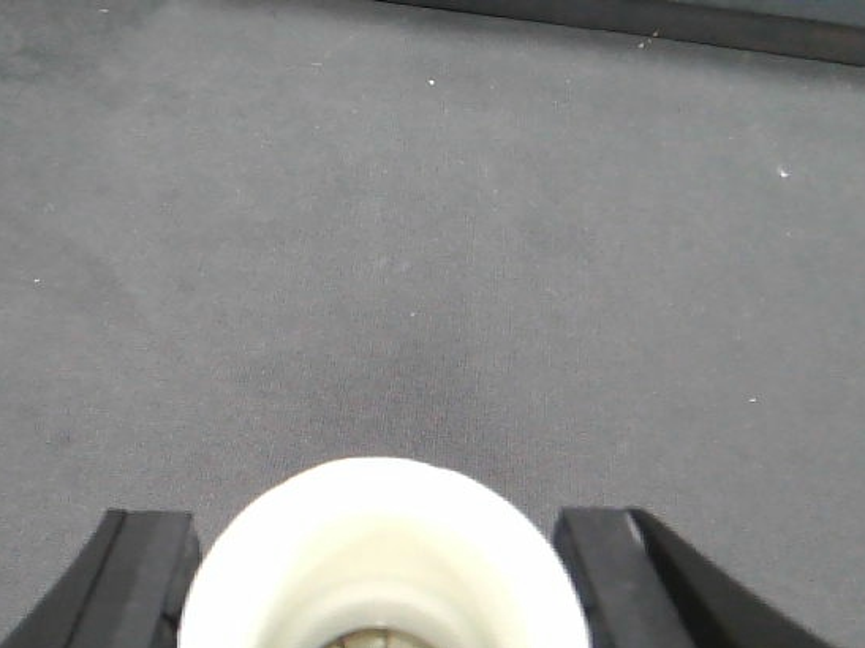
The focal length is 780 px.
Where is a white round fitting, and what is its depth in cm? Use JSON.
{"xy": [400, 546], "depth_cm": 11.6}
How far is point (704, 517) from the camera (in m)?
0.459
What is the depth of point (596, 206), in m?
0.614
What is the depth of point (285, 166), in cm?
62.4
